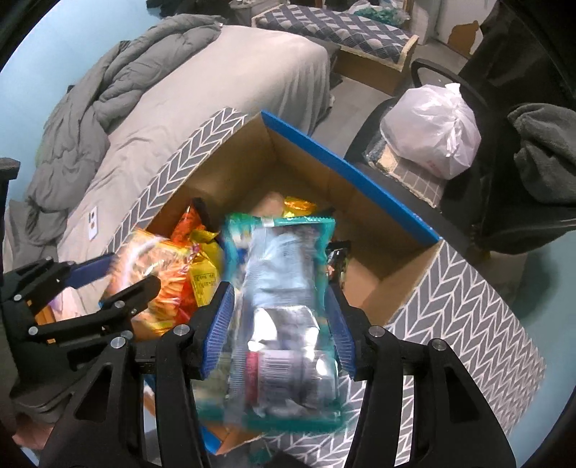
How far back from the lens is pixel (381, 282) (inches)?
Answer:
9.4
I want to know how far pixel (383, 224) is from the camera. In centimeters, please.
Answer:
20.8
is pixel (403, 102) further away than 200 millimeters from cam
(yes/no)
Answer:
yes
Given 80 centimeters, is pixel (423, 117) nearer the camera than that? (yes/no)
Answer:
yes
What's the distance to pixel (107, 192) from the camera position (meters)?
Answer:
0.709
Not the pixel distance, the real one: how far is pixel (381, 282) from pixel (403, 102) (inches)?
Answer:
17.4
